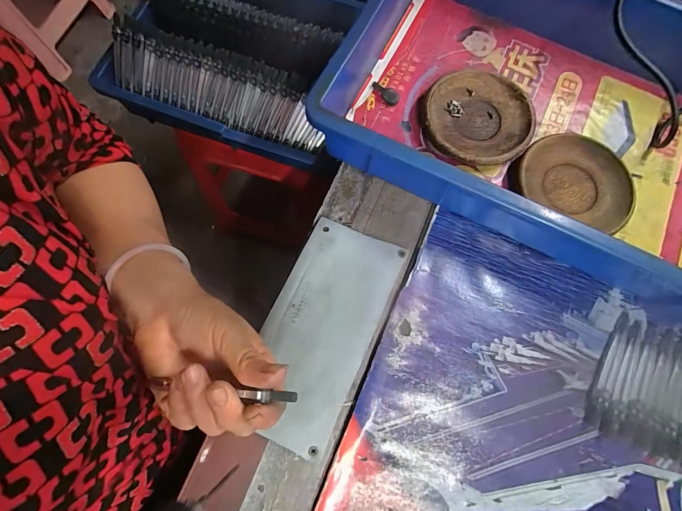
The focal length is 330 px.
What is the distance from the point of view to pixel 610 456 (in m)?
0.290

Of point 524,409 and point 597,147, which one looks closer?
point 524,409

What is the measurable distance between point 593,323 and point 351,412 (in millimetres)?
247

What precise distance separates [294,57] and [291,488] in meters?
0.574

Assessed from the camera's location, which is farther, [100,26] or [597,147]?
[100,26]

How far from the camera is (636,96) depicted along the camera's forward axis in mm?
377

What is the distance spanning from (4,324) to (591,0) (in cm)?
55.3

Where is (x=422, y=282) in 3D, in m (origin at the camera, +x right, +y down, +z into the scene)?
(0.079, 0.027, 0.323)

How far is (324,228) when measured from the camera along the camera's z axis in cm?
32.6

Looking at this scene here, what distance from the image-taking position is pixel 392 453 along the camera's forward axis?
0.935 ft

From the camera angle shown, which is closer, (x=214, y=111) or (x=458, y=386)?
(x=458, y=386)

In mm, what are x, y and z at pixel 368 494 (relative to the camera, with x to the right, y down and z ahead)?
(23, 199, 277)

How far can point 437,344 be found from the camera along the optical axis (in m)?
0.311

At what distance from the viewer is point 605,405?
0.296m

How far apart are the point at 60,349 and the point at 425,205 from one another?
12.30 inches

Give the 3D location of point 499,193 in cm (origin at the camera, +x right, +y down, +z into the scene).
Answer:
(12.7, -5.0, 26.7)

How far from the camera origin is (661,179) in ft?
1.157

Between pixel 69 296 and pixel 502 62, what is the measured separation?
0.466m

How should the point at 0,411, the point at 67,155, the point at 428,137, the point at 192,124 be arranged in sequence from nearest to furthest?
the point at 0,411 < the point at 67,155 < the point at 428,137 < the point at 192,124

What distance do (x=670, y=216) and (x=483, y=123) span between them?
210mm

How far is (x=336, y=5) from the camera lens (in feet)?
1.730

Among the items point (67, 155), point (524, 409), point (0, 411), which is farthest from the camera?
point (524, 409)

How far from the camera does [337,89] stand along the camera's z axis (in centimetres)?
36.7
